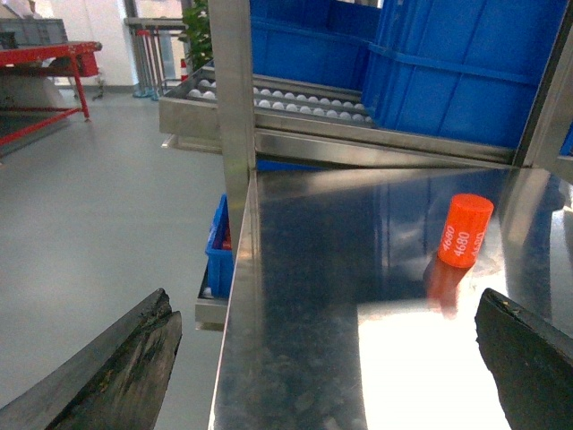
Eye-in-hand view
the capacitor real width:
2 in
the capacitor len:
4 in
